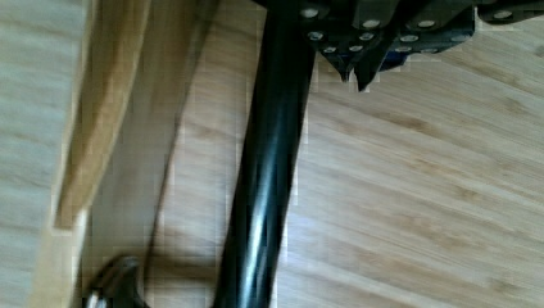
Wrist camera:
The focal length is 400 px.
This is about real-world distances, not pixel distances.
the point at x=316, y=240–the point at x=71, y=49 distance ... 17.0 centimeters
camera depth of the point at x=1, y=259 ... 20.6 centimeters
the point at x=416, y=267 observed depth ... 22.7 centimeters
the point at x=71, y=49 distance from lens ... 21.4 centimeters
distance from camera to the point at x=244, y=25 ... 21.9 centimeters
the point at x=316, y=240 depth from viewpoint ... 22.3 centimeters
depth at the point at x=288, y=253 ... 22.1 centimeters
viewer distance to the point at x=453, y=271 ... 22.9 centimeters
